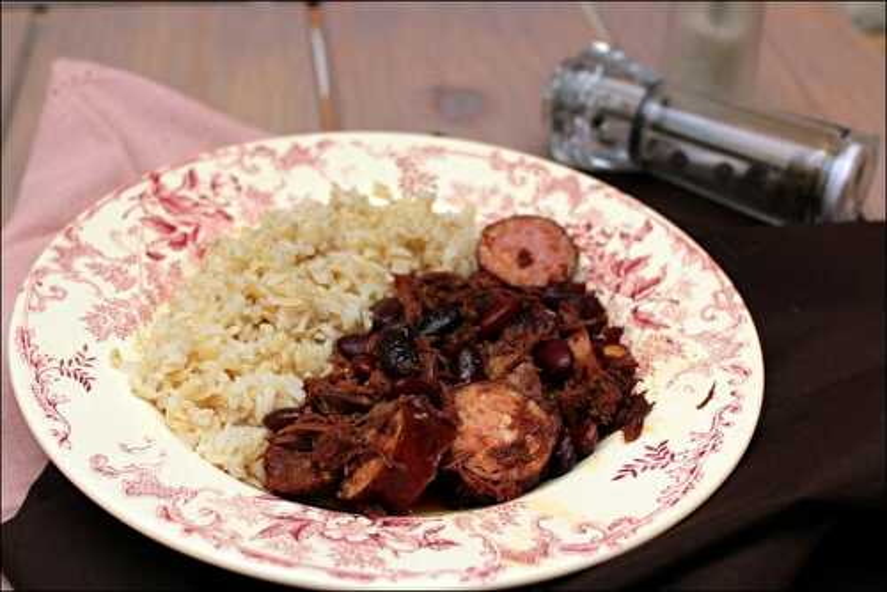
Q: Work out how far the food on plate located at (389, 355) is from the camera's viewpoint.
[A] 24.5 centimetres
[B] 82.9 centimetres
[C] 55.2 centimetres
[D] 36.8 centimetres
A: C
Q: Which is nearest the camera out of the salt shaker located at (705, 142) and the surface at (839, 467)?
[A] the surface at (839, 467)
[B] the salt shaker located at (705, 142)
A: A
Q: What's the 3D distance the food on plate located at (389, 355) to the meat chunk located at (501, 440)?
[A] 10.5 centimetres
[B] 7.3 centimetres
[C] 15.2 centimetres
[D] 5.1 centimetres
A: D
Q: Quick one: depth of the shredded meat located at (463, 387)?
[A] 53.7 centimetres
[B] 104.6 centimetres
A: A
Q: Not the pixel distance, the real one: how far is the salt shaker located at (705, 142) from the rice portion located at (281, 312)?
[A] 34.8 centimetres
[B] 22.8 centimetres
A: B
